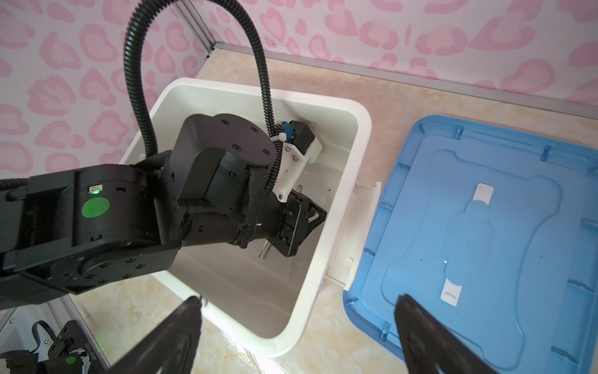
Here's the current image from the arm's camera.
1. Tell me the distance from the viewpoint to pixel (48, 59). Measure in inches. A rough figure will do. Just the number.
17
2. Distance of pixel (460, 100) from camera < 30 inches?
yes
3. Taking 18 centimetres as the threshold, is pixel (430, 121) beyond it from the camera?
yes
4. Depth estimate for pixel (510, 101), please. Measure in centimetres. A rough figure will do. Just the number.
35
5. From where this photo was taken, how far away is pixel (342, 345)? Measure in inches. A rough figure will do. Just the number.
12
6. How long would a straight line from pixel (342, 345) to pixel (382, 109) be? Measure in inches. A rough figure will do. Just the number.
15
